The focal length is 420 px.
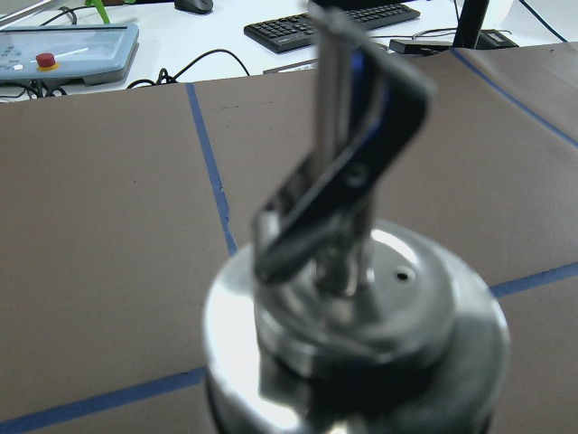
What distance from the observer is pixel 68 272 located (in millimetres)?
315

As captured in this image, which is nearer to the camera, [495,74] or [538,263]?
[538,263]

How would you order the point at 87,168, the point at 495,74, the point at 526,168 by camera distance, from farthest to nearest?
the point at 495,74 > the point at 526,168 > the point at 87,168

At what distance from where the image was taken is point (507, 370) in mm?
270

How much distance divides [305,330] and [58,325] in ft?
0.705

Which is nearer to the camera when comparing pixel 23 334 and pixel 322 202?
pixel 322 202

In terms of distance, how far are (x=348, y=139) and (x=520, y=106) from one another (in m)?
0.512

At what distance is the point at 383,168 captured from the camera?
0.120 metres

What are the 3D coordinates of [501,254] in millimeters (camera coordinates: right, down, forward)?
(174, 32, 344)

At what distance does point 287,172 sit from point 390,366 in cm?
29.2

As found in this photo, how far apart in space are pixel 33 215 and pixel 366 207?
1.082 feet

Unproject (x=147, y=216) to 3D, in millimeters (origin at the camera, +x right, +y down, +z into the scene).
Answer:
(-124, 1, 363)

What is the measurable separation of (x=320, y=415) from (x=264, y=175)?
293 millimetres

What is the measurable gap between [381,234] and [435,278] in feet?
0.094

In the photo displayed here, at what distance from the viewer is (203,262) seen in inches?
12.86

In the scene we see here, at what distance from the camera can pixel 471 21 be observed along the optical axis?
69.9cm

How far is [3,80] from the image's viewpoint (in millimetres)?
706

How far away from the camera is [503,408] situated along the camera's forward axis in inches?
9.89

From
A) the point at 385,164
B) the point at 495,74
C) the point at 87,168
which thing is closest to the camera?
the point at 385,164

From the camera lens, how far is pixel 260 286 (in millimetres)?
154

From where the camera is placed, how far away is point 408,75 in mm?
112

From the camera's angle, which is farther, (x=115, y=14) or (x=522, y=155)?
(x=115, y=14)

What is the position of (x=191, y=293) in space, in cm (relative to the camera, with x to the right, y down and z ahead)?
(-7.2, 5.7, 30.5)
